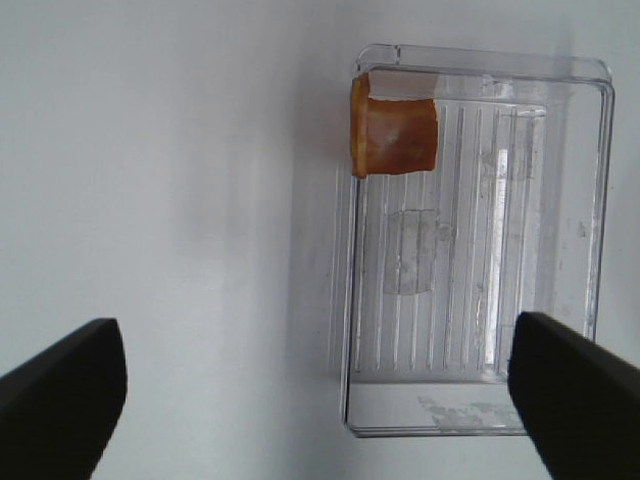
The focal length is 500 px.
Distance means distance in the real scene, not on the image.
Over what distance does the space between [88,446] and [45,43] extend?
0.242m

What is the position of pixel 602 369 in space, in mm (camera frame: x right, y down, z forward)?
(50, 23, 92)

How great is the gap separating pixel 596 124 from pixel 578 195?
45 millimetres

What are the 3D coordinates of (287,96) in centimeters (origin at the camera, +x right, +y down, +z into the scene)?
(-1.9, -8.3, 28.7)

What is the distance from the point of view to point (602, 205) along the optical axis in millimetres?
319

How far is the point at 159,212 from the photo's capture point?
0.284m

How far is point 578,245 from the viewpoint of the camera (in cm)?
31.9

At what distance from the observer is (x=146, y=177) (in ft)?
0.924

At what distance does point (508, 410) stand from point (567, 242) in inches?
4.26

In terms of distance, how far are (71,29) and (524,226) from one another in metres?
0.283

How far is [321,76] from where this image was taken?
288 millimetres

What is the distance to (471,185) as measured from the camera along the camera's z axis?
0.306 m

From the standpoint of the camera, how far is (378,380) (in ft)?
1.021

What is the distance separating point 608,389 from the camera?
0.286 ft

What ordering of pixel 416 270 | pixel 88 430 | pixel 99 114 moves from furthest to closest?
pixel 416 270, pixel 99 114, pixel 88 430

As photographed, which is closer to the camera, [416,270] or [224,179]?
[224,179]

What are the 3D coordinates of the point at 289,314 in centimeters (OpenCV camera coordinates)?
(-1.8, 4.4, 30.0)

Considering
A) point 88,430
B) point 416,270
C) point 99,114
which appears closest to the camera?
point 88,430

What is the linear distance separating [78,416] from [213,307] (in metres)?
0.195

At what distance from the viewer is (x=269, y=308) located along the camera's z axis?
0.979 ft

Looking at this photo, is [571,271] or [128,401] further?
[571,271]

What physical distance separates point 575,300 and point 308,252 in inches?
6.77

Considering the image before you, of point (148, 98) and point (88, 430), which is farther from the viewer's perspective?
point (148, 98)
